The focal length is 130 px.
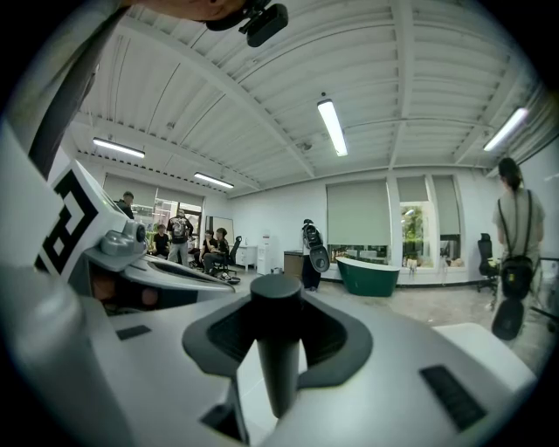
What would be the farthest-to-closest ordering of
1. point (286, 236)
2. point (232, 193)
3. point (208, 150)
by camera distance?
point (232, 193) > point (286, 236) > point (208, 150)

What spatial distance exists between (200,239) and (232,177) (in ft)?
8.756

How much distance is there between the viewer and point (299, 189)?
3737 mm

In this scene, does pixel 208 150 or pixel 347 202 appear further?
pixel 347 202

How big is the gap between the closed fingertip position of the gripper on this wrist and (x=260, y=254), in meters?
3.621

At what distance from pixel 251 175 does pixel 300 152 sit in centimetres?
169.6

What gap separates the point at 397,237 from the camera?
92.43 inches

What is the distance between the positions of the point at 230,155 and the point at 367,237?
3704mm

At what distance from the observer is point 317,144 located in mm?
2292

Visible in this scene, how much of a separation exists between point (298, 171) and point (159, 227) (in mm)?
4295

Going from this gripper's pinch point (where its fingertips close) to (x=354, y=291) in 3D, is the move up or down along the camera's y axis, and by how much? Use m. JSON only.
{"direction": "down", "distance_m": 1.236}

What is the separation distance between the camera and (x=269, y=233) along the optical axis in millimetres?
4077

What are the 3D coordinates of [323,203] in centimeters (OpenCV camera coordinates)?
(114.5, -54.7, 336.9)

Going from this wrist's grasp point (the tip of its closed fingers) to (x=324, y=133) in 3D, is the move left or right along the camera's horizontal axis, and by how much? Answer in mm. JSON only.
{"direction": "right", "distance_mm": 696}

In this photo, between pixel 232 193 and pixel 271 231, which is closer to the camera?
pixel 271 231

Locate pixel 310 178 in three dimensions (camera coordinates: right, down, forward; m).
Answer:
(0.803, -1.224, 3.352)

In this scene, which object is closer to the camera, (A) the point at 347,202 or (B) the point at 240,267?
(A) the point at 347,202

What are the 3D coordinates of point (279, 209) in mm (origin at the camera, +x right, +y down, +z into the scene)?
(-37, -444, 3997)

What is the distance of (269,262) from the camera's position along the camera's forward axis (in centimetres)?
366.4

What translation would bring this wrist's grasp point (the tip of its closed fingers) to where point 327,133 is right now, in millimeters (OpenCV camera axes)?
(783, -1544, 1724)

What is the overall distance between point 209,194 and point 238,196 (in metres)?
1.128

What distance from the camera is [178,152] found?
7.020ft

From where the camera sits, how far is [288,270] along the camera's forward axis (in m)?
3.002

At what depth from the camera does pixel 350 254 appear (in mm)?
3000

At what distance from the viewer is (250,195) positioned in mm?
4682

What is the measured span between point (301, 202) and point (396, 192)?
7.921 feet

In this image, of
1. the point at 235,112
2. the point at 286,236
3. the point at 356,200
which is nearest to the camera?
the point at 235,112
